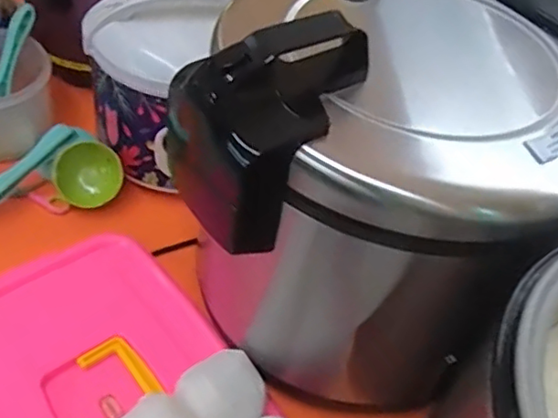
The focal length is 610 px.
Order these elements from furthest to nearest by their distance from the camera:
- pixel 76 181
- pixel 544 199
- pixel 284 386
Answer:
pixel 76 181 → pixel 284 386 → pixel 544 199

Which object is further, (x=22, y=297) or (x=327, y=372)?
(x=22, y=297)

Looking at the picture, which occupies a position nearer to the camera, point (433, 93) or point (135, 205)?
point (433, 93)

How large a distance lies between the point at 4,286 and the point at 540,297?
0.57m

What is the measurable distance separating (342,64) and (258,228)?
0.16 m

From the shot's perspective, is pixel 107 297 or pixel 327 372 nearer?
pixel 327 372

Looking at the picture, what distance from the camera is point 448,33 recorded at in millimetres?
603

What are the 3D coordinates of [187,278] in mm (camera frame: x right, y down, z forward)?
(-119, 90, 785)

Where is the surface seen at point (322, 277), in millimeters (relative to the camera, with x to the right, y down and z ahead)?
(41, 66, 595)

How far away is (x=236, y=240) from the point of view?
487mm

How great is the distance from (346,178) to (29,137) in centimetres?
61.3

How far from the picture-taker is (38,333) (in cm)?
69.4

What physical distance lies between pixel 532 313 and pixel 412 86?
289mm

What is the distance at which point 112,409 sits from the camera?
640mm

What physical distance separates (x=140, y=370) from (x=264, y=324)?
0.15 metres

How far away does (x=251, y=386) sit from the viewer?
62.8cm

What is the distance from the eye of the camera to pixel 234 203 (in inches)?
18.34

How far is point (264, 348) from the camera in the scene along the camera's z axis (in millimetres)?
663

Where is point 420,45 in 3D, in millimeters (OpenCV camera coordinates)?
(140, -163, 611)

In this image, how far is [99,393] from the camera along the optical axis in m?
0.66

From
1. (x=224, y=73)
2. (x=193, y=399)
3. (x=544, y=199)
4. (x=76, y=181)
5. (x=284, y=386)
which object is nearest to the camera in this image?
(x=224, y=73)

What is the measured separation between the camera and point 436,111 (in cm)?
61.5

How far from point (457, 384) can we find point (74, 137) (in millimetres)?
599
